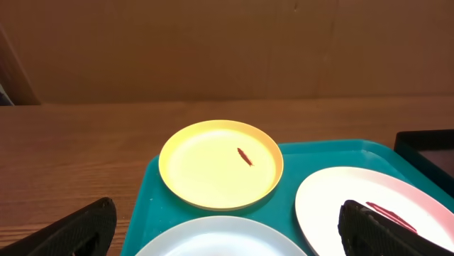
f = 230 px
Need to align with the tray at (161,210): what's my horizontal and vertical correction? Give it in cm.
=> left 8.7 / down 15.6
